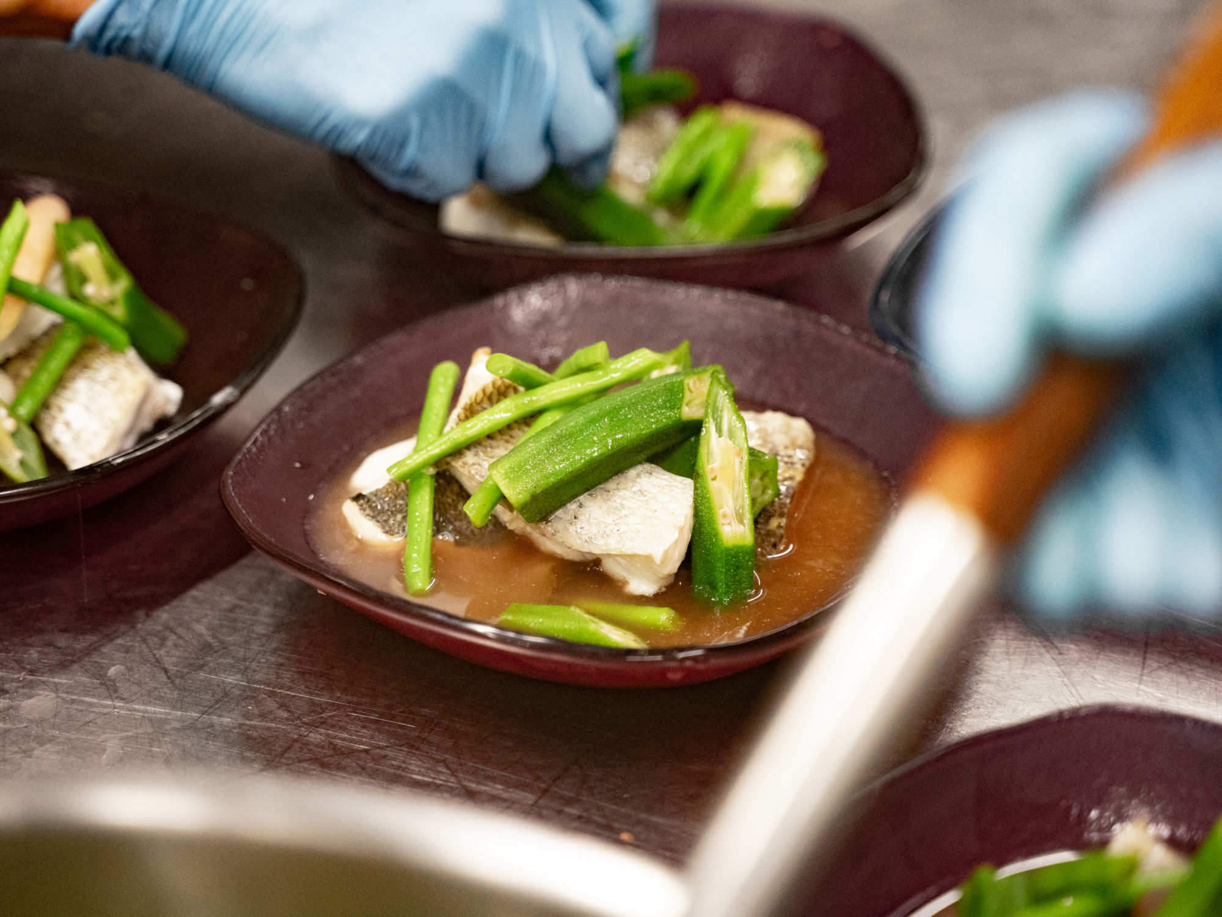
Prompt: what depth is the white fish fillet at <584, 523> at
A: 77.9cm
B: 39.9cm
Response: B

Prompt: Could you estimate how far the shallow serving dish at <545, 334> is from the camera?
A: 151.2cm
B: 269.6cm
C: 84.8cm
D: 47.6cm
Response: D

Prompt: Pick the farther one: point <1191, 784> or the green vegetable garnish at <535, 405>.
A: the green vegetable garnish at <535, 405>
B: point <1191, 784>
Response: A

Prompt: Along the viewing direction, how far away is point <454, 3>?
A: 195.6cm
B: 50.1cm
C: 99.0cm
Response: B

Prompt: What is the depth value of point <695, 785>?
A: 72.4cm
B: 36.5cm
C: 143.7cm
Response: B

